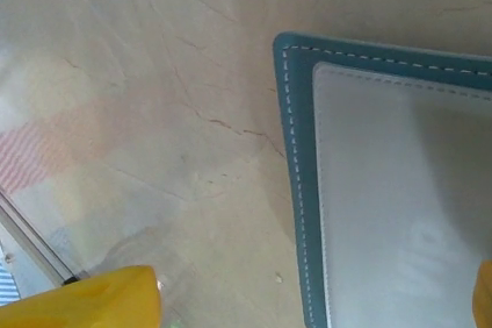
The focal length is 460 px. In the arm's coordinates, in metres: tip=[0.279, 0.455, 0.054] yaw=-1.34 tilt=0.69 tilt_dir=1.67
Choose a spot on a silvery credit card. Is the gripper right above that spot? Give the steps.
Silvery credit card: pixel (441, 230)
Spot straight below the gripper: (376, 233)
Offset right in the image ≈ 0.015 m
Offset up in the image ≈ 0.007 m
Image right, in the arm's axes = (cos(yaw), sin(yaw)) = (cos(-1.34), sin(-1.34)) = (0.229, -0.973)
Image up, in the arm's axes = (-sin(yaw), cos(yaw)) = (0.973, 0.229)
Move = offset right · image right + offset up · image up = 0.015 · (0.229, -0.973) + 0.007 · (0.973, 0.229) = (0.010, -0.013) m
Goal = tip + move = (0.279, 0.455) + (0.010, -0.013) = (0.289, 0.442) m
Length of the move = √(0.010² + (-0.013)²) = 0.016 m
Lined up (within 0.02 m)? 0.016 < 0.02, so yes
